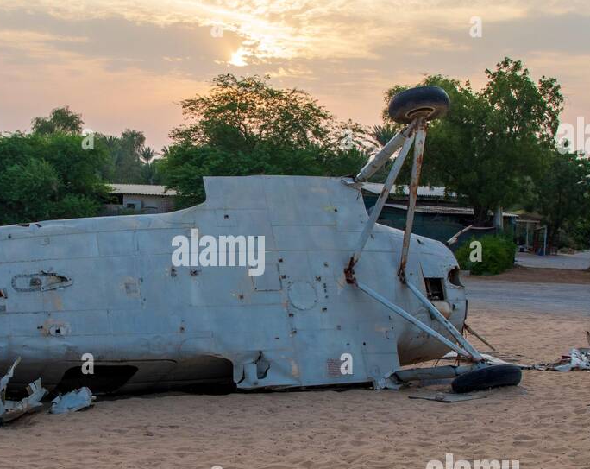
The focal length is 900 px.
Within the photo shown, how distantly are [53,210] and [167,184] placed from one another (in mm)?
5285

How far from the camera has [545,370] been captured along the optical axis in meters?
12.1

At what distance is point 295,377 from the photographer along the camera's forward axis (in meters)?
10.2

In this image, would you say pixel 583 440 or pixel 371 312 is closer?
pixel 583 440

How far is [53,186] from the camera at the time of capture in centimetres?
3137

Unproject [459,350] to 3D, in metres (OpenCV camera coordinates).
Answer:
(1.97, 1.40, 10.98)

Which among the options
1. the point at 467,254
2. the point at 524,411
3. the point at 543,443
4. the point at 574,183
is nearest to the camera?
the point at 543,443

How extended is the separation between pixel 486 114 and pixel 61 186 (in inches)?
668

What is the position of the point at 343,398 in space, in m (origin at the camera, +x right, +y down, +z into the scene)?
(0.54, 1.81, 9.94)

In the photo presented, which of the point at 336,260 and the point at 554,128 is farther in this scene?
the point at 554,128

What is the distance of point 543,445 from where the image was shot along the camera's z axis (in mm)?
7801

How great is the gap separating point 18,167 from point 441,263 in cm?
2237

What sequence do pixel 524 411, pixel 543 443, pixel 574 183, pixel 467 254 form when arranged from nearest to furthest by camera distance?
pixel 543 443 < pixel 524 411 < pixel 467 254 < pixel 574 183

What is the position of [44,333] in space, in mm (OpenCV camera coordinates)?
(-2690, 1061, 9460)

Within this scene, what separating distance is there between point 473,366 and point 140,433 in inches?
183

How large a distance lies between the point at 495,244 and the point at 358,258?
74.8 ft

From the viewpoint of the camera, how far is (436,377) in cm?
1078

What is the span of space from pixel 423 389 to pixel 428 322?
3.23 feet

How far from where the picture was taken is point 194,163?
3492 cm

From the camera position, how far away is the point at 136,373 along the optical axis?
9.92 meters

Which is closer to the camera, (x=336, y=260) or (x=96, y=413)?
(x=96, y=413)

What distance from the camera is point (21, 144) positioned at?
32235 mm

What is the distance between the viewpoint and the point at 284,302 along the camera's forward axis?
10.4 metres
